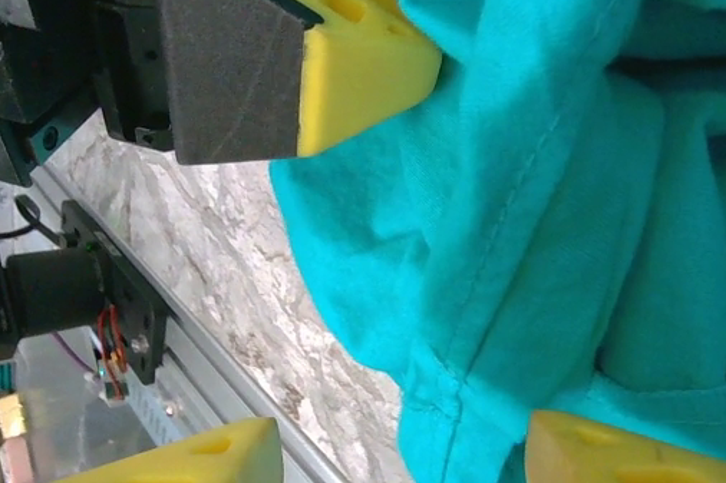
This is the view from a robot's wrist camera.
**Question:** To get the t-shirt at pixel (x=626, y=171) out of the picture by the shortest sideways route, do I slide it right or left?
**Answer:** Right.

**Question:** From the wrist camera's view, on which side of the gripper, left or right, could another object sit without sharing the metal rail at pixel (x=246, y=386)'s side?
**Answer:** Right.

